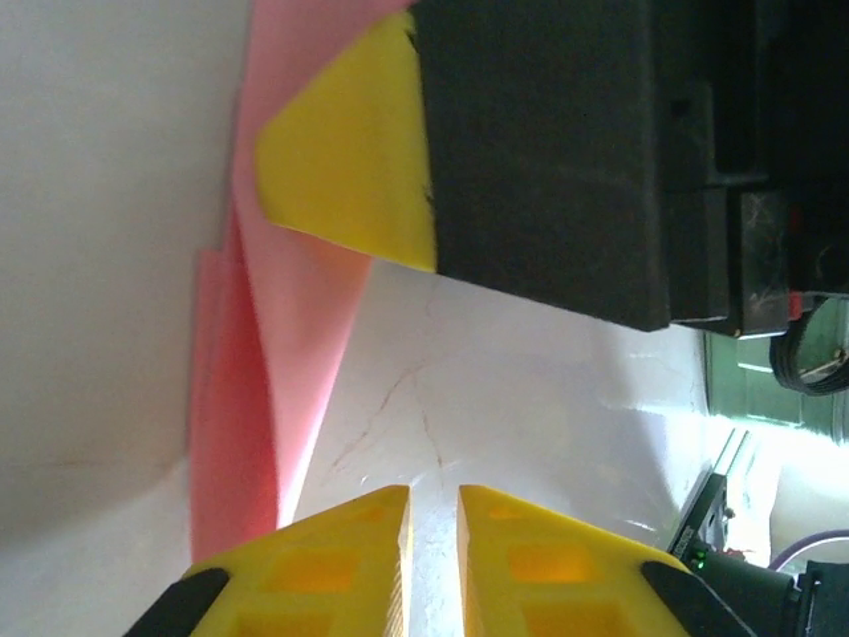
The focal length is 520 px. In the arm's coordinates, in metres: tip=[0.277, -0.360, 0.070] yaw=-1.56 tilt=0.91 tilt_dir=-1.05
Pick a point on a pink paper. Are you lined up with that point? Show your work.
Pink paper: at (275, 312)
Where the gripper would land if lowered straight down: (275, 453)
Gap right in the picture: about 0.000 m
Gap up in the picture: about 0.035 m
Picture right, in the arm's axes = (cos(yaw), sin(yaw)) = (cos(-1.56), sin(-1.56)) = (0.011, -1.000)
Picture up, in the arm's axes = (-sin(yaw), cos(yaw)) = (1.000, 0.011)
Move = gap right * picture right + gap up * picture up = 0.000 * (0.011, -1.000) + 0.035 * (1.000, 0.011) = (0.035, 0.000) m
Target = tip + move = (0.277, -0.360) + (0.035, 0.000) = (0.312, -0.360) m
Length of the move = sqrt(0.035^2 + 0.000^2) = 0.035 m
Lined up (within 0.02 m)? 0.035 >= 0.02, so no
